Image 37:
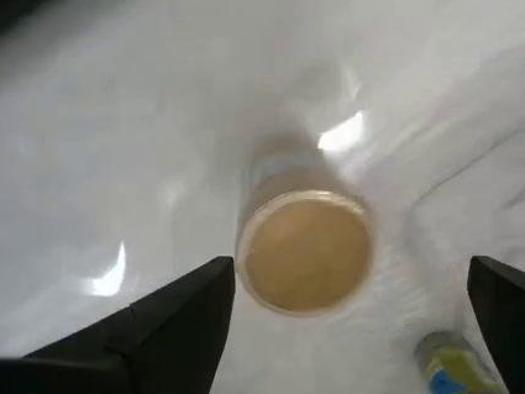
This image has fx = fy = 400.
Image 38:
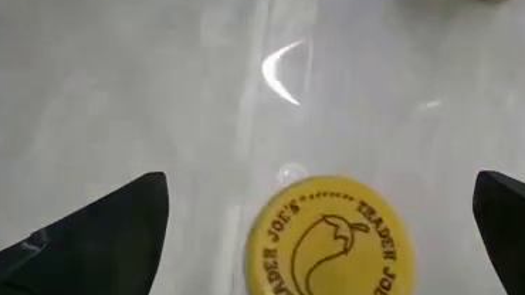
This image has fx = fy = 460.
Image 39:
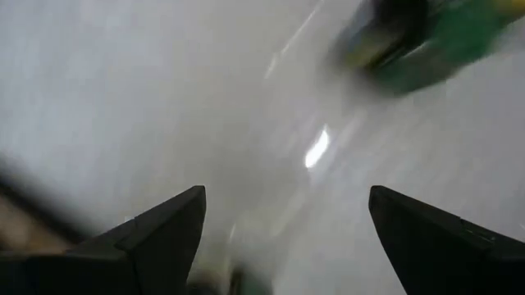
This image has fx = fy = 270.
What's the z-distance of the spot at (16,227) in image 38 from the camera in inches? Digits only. 10.1
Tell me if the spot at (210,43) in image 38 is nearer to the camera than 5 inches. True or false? false
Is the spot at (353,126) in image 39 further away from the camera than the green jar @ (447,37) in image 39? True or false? true
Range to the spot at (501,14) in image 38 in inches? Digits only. 11.5
